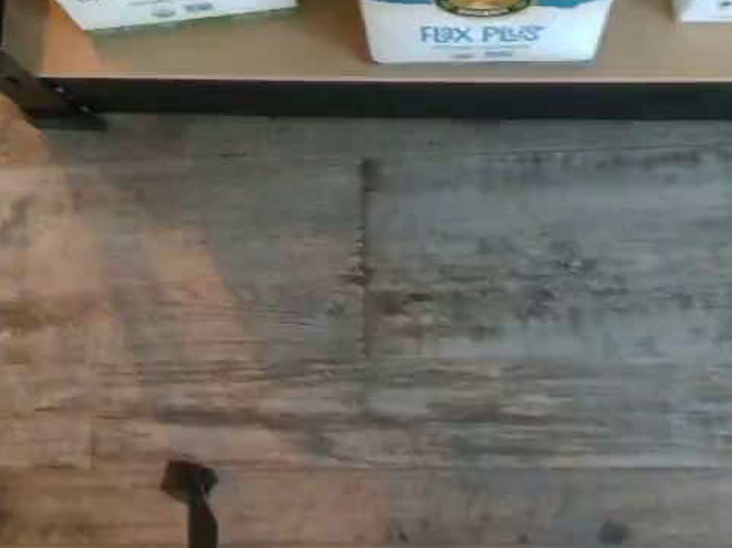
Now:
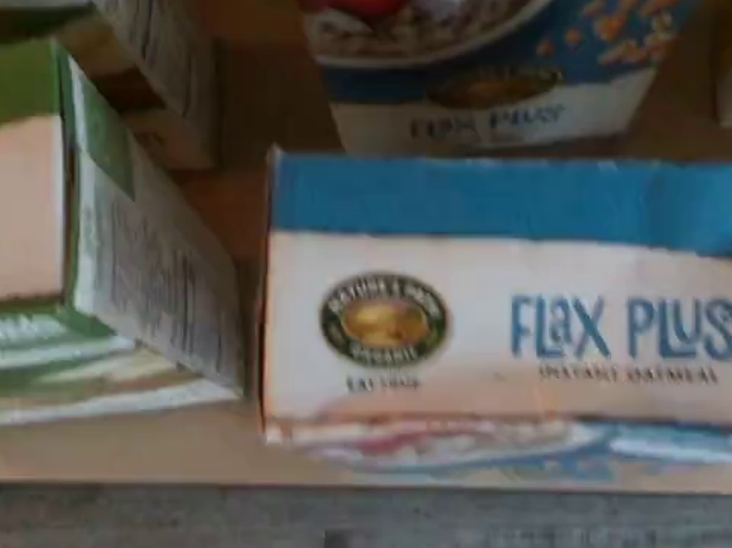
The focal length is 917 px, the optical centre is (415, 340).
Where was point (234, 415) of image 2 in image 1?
[292, 25]
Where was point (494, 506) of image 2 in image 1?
[493, 138]
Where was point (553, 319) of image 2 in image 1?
out of view
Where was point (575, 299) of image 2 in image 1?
out of view
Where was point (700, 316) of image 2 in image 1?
out of view
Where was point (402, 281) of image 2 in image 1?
out of view
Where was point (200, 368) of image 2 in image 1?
out of view
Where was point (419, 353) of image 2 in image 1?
out of view
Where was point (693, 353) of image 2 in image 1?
out of view
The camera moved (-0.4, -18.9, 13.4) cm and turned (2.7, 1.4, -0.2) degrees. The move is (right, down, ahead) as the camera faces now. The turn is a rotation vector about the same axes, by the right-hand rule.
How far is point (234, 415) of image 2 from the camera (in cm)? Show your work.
Same point in image 1: (292, 25)
Lens distortion: small
Without the rotation = (292, 25) rotated by (-2.7, -1.4, 0.2) degrees = (272, 71)
Parallax in y = 71 - 415 = -344 px
Pixels from centre = 71 - 340 = -269 px
Depth = (focal length * move down - pixels from centre * move ahead) / parallax = (917 * (-18.9) - (-269) * 13.4) / (-344) = (-17331.3 - (-3604.6)) / (-344) = -13726.7 / (-344) = 39.9 cm
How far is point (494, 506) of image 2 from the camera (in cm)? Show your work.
Same point in image 1: (493, 138)
Lens distortion: small
Without the rotation = (493, 138) rotated by (-2.7, -1.4, 0.2) degrees = (470, 183)
Parallax in y = 183 - 506 = -323 px
Pixels from centre = 183 - 340 = -157 px
Depth = (focal length * move down - pixels from centre * move ahead) / parallax = (917 * (-18.9) - (-157) * 13.4) / (-323) = (-17331.3 - (-2103.8)) / (-323) = -15227.5 / (-323) = 47.1 cm
